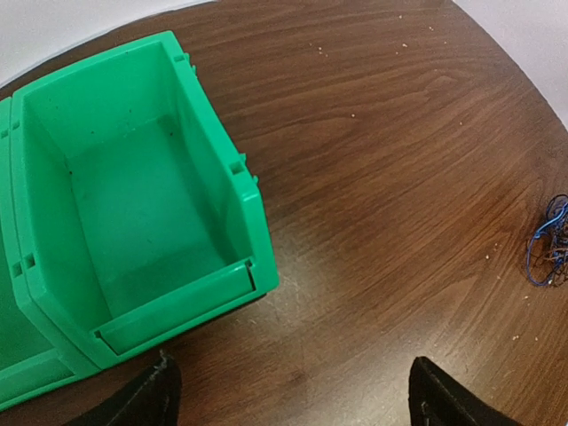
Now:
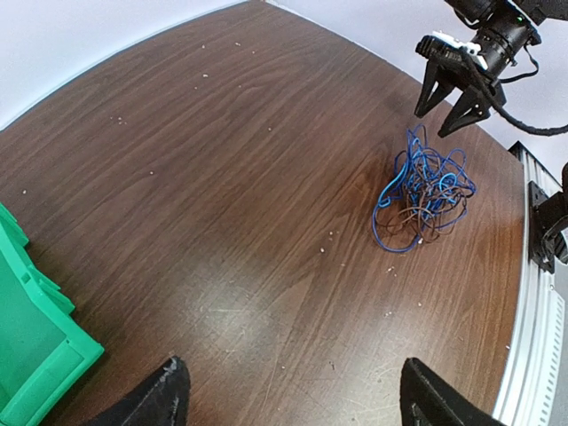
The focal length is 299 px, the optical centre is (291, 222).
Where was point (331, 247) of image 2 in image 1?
[494, 257]
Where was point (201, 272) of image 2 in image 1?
[389, 235]
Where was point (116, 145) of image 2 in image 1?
[316, 73]
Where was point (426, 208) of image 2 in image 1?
[562, 255]
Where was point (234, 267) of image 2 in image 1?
[419, 243]
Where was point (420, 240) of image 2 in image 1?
[550, 281]
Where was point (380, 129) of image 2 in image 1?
[539, 164]
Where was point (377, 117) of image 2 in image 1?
[538, 152]
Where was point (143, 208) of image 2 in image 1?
[341, 146]
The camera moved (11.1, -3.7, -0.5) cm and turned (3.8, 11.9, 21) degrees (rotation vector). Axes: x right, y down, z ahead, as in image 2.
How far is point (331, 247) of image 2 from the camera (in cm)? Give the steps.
Match in image 1: (494, 257)
Lens distortion: too large to triangulate
Depth ≈ 29.3 cm
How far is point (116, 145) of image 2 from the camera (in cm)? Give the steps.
Match in image 1: (316, 73)
Lens distortion: too large to triangulate
Depth ≈ 29.0 cm
